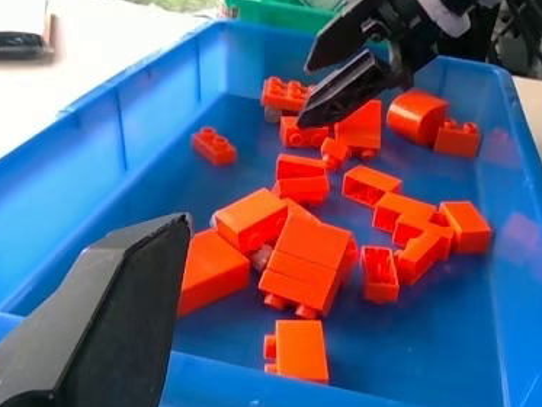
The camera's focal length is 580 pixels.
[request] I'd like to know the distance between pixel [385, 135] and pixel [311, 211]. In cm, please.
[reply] 12.4 cm
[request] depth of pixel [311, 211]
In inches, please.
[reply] 12.3 in
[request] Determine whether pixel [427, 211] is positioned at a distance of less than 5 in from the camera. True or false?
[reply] False
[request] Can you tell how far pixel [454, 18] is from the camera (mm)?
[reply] 310 mm
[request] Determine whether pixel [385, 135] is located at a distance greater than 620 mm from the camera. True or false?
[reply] False
